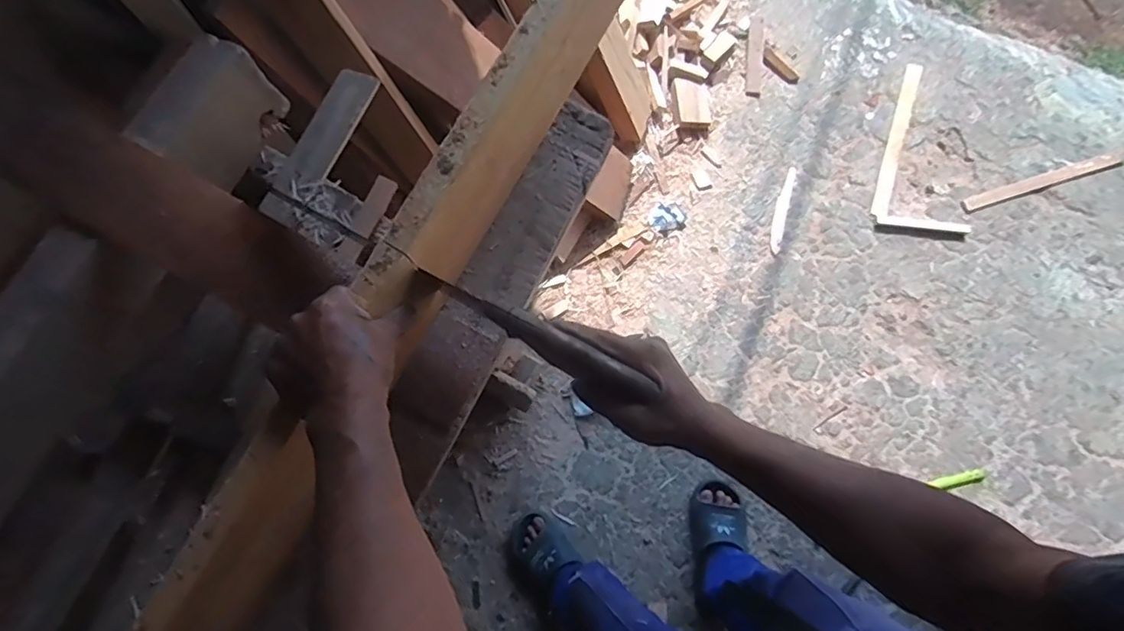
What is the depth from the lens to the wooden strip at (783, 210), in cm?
145.1
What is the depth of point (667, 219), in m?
1.415
